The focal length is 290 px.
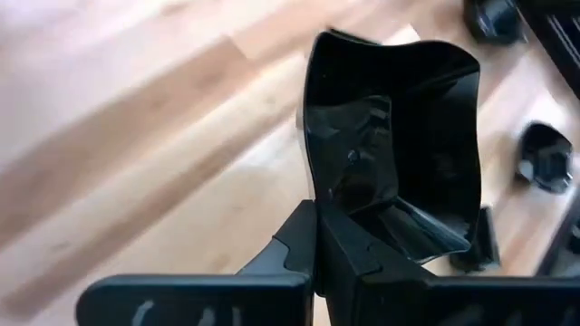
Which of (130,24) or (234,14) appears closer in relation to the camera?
(130,24)

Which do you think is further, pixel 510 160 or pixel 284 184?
pixel 510 160

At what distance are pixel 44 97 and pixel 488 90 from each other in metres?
0.45

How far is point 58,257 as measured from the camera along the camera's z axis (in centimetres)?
18.5

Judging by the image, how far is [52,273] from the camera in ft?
0.60

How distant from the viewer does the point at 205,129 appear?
23.2cm

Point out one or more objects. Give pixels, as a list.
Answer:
- wavy-edged plate (398,136)

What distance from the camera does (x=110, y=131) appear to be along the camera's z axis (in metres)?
0.21

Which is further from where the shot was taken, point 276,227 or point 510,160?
point 510,160

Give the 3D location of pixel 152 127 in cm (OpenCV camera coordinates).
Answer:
(-10.4, -2.9, 21.9)

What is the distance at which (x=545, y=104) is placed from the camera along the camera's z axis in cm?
40.7

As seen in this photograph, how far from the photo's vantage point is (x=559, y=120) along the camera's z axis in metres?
0.41

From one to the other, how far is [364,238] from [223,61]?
21.7cm

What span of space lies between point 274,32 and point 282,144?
0.11 metres

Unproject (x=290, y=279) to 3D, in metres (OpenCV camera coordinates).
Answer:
(0.000, 0.014, 0.035)

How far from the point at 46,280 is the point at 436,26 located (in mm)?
441

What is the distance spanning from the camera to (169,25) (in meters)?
0.23

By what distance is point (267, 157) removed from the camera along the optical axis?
24.8 centimetres
